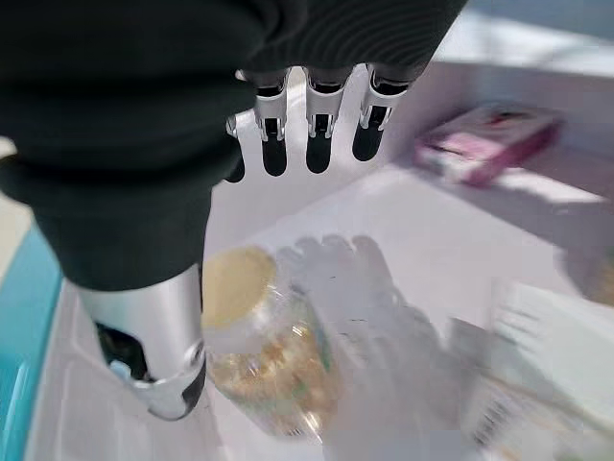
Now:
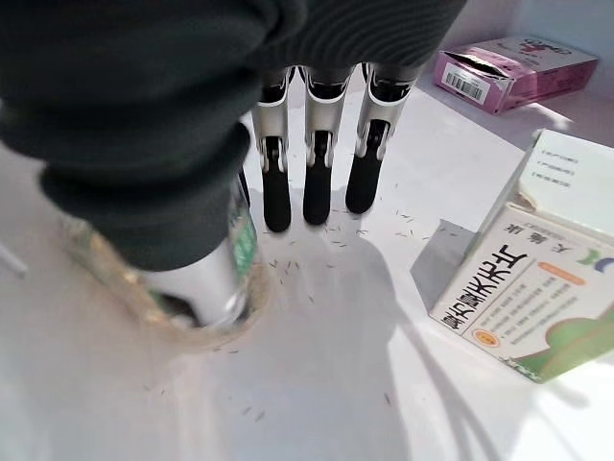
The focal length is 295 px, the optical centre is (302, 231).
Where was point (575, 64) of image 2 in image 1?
[541, 129]
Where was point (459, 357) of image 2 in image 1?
out of view
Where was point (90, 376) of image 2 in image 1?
out of view
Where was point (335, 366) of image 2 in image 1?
out of view
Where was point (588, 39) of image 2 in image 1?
[549, 99]
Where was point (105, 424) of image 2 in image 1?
out of view
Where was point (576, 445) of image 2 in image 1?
out of view
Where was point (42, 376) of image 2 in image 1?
out of view
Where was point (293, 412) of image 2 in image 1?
out of view
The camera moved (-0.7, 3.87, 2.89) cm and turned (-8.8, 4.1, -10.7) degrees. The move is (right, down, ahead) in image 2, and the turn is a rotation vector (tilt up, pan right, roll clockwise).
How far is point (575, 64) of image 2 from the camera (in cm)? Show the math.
In image 1: (541, 129)
Lens distortion: small
Corrected for the turn = (541, 129) rotated by (8.8, -4.1, 10.7) degrees = (538, 128)
Shift in y = 128 - 64 = 64 px
Pixels from centre = 128 - 231 = -103 px
Depth = (focal length × move down - pixels from centre × move ahead) / shift = (295 × 3.87 - (-103) × 2.89) / 64 = (1141.65 - (-297.67)) / 64 = 1439.32 / 64 = 22.5 cm
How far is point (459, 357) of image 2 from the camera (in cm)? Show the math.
In image 1: out of view, so can't triangulate
Estimated depth ≈ 10.1 cm
